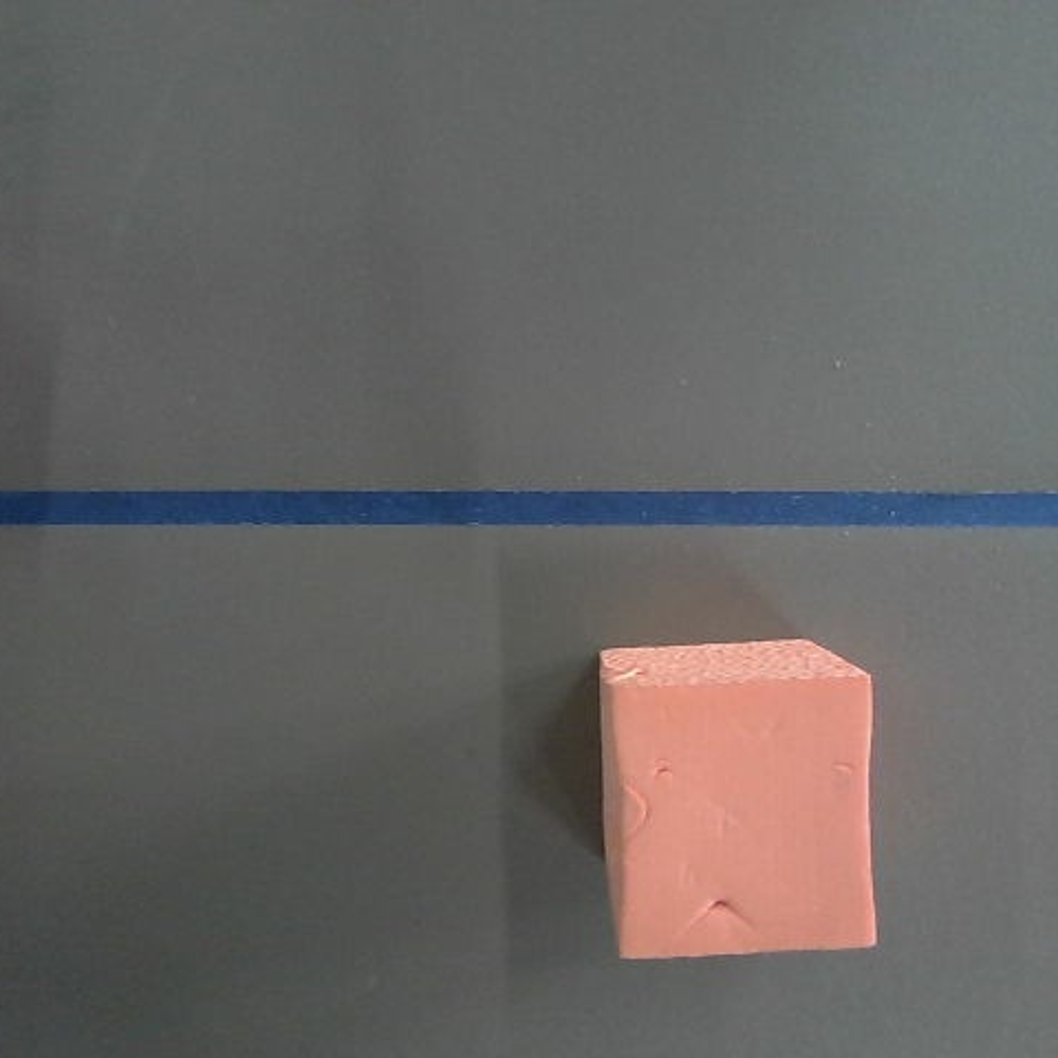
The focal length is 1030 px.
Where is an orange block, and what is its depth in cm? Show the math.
Pixel: (737, 743)
Edge pixels: (604, 803), (868, 792)
Apparent size = sqrt((868 - 604)^2 + (803 - 792)^2) = 264 px
Actual size: about 5.9 cm
Depth = focal length * actual size / apparent size = 1030 * 5.9 / 264 = 23.0 cm
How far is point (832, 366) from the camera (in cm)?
29.0
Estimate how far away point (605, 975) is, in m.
0.29
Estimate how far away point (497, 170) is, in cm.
29.0
